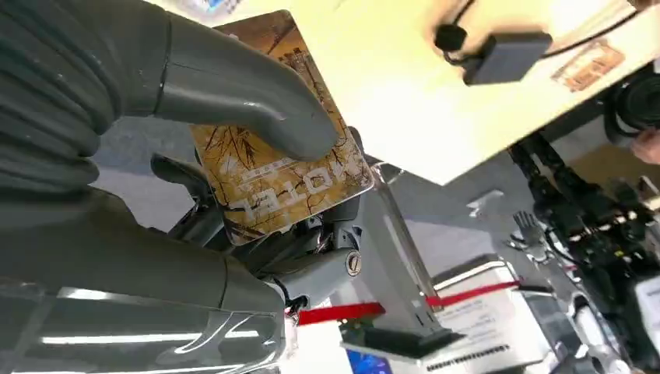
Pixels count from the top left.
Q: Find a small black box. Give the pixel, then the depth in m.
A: [506, 58], 0.32 m
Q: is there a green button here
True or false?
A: False.
